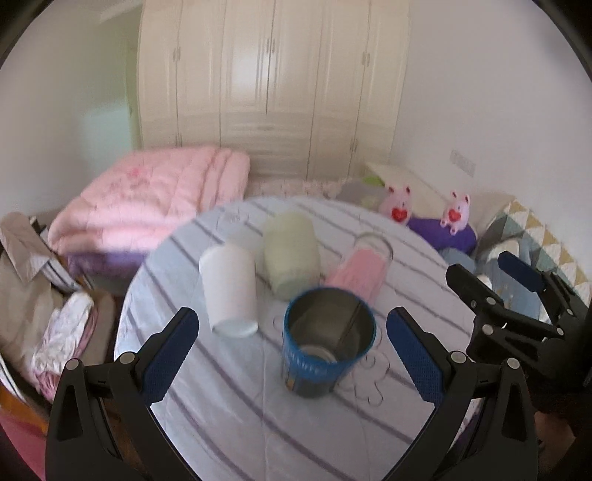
- The white paper cup at pixel 226,268: how wide, in cm?
- 5.9 cm
- For the log: distance between the pink quilt at pixel 151,192 and the white paper cup at pixel 226,268, in cm?
- 83.0 cm
- distance camera the blue cup at pixel 329,328
Measure in cm.
- 20.4 cm
- So which is further, the white paper cup at pixel 226,268 or the pink quilt?
- the pink quilt
